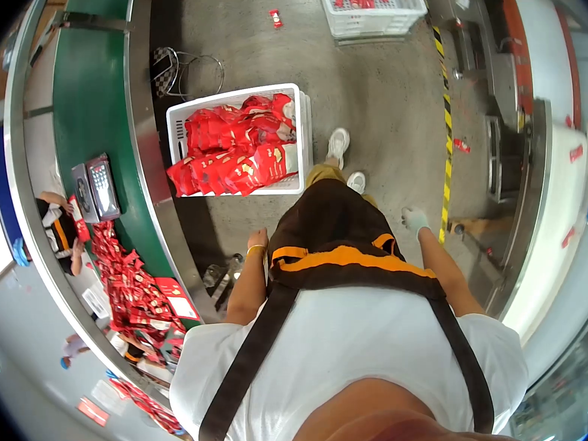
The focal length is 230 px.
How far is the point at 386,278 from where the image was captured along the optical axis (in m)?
0.251

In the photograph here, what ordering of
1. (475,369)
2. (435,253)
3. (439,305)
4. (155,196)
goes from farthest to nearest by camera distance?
1. (155,196)
2. (435,253)
3. (439,305)
4. (475,369)

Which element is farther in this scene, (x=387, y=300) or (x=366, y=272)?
(x=366, y=272)

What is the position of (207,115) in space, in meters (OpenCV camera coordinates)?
(-0.458, -0.544, 1.054)

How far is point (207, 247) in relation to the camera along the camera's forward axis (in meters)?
1.492

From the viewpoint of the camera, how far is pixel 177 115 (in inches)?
37.82

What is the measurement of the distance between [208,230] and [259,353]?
4.671 ft

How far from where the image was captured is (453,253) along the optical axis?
4.533 ft

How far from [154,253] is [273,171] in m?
0.725

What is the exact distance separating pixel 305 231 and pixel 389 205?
97.8cm

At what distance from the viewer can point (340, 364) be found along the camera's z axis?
6.70 inches

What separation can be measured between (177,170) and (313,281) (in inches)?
38.16

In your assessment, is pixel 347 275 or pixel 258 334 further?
pixel 347 275

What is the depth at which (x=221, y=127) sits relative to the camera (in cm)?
108.0

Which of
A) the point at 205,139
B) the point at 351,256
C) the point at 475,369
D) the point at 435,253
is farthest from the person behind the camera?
the point at 205,139

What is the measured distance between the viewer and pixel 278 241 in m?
0.552

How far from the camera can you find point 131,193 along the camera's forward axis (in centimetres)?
87.6

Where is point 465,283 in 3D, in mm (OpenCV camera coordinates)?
(328, 123, 341)

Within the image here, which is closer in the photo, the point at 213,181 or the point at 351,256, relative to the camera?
the point at 351,256

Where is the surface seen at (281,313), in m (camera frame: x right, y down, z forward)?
(-0.014, 0.098, 0.229)

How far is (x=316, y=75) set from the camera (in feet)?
3.532

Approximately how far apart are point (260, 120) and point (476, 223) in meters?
1.490

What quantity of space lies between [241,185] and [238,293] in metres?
0.618
